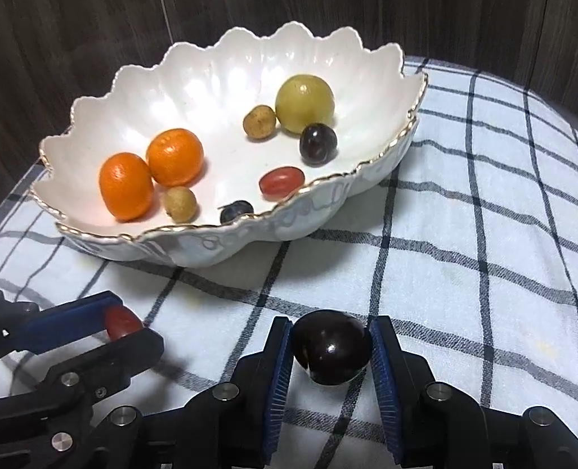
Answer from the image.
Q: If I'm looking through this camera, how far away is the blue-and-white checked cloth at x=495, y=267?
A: Looks like 16.7 cm.
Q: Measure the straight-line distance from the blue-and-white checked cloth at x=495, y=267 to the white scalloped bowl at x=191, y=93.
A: Around 30.4 cm, point to point.
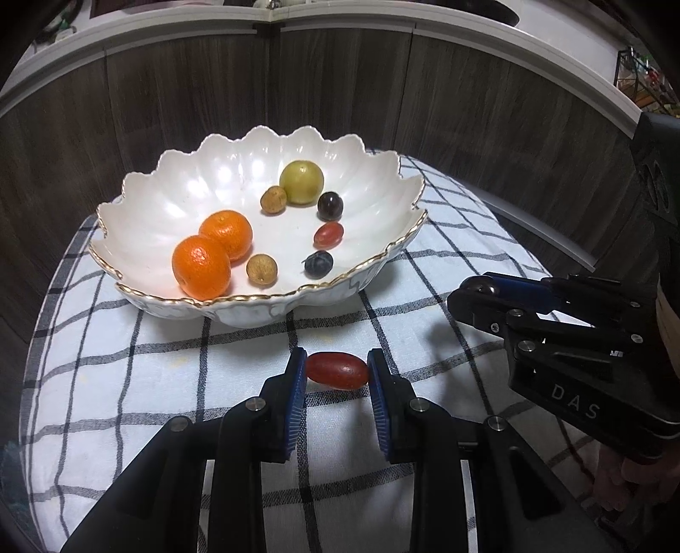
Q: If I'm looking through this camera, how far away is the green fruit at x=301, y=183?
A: Looks like 24.1 cm.
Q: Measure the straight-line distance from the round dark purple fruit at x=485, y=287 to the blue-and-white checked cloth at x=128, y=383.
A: Around 23.3 cm, point to point.
